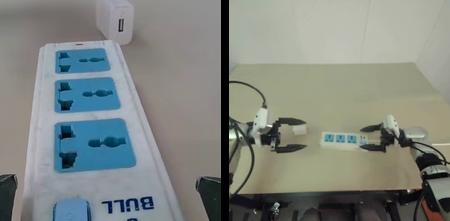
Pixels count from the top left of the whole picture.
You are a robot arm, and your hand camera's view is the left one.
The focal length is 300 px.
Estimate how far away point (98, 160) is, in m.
0.12
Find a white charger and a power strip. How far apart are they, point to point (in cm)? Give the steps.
White charger: pixel (114, 16), depth ~ 26.6 cm
Power strip: pixel (98, 201), depth ~ 10.7 cm
Offset across the image ~ 14.3 cm
Depth offset = 26.6 - 10.7 = 15.9 cm
Total distance = sqrt(offset across the image**2 + depth offset**2) = sqrt(14.3**2 + 15.9**2) = 21.4 cm
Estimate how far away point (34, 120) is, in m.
0.15
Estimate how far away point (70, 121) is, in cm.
14.6
